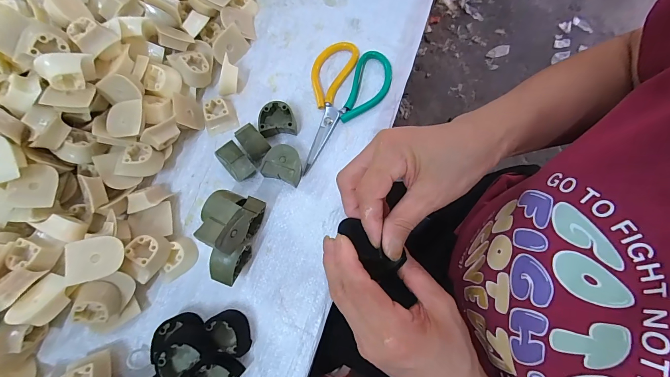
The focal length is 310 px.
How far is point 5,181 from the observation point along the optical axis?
12.63 inches

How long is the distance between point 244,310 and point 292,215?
0.119 meters

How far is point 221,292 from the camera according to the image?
1.180 ft

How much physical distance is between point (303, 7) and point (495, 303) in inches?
17.85

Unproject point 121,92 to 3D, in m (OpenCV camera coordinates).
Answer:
(-0.245, -0.110, 0.358)

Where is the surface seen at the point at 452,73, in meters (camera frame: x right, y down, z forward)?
(0.454, -0.446, 1.212)

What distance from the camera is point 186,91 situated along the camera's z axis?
405 millimetres

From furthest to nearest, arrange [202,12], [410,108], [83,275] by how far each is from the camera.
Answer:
[410,108] > [202,12] > [83,275]

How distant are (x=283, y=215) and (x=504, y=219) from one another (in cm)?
23.7

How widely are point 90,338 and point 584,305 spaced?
18.00 inches

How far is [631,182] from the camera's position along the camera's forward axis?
17.4 centimetres

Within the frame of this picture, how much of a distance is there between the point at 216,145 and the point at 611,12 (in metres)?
1.688

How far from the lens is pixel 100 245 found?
30.8 cm

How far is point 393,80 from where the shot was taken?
43.0 cm

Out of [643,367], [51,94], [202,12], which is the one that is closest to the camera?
[643,367]

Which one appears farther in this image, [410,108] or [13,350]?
[410,108]

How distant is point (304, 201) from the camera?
0.383 metres

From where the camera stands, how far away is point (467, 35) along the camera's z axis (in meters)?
1.258

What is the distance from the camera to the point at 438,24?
4.135 ft

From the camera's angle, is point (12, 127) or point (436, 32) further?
point (436, 32)

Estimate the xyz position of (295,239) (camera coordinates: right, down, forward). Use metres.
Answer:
(-0.047, 0.061, 0.372)

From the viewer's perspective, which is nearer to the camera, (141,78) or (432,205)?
(432,205)

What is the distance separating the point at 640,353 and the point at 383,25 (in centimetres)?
43.5
